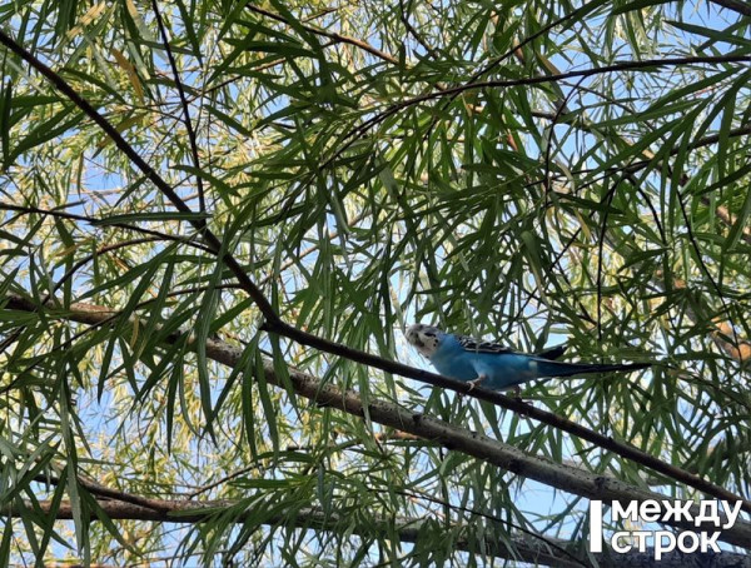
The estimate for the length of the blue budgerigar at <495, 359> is 7.0 inches.
